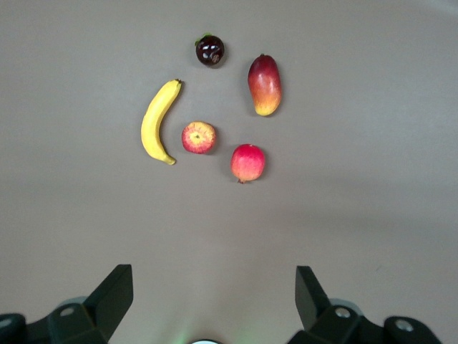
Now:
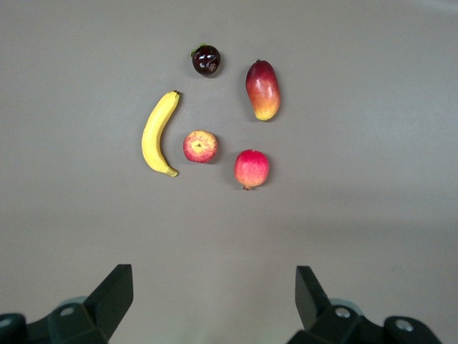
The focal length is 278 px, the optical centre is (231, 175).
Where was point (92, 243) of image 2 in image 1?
[89, 224]
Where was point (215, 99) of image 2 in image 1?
[216, 90]
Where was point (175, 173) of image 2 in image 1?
[173, 162]
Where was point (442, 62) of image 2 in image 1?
[447, 68]
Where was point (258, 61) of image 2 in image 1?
[262, 55]
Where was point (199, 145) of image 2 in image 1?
[197, 136]
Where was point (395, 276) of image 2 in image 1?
[379, 275]
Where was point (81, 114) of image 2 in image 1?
[82, 96]
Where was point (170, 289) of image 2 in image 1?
[162, 273]
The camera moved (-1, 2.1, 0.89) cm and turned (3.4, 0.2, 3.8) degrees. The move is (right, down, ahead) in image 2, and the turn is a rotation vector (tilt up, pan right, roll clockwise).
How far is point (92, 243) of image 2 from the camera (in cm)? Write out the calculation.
In image 1: (89, 224)
Lens distortion: small
With the camera's turn undone = (89, 224) rotated by (-3.4, -0.2, -3.8) degrees = (90, 251)
Parallax in y = 251 - 243 = 8 px, too small to triangulate
Estimated depth: about 69.3 cm
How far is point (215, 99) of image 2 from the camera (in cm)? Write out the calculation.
In image 1: (216, 90)
Lens distortion: small
With the camera's turn undone = (216, 90) rotated by (-3.4, -0.2, -3.8) degrees = (210, 109)
Parallax in y = 109 - 99 = 10 px
Pixels from centre = 109 - 175 = -66 px
Depth = (focal length * move down - pixels from centre * move ahead) / parallax = (278 * 2.1 - (-66) * 0.89) / 10 = (583.8 - (-58.74)) / 10 = 642.54 / 10 = 64.3 cm
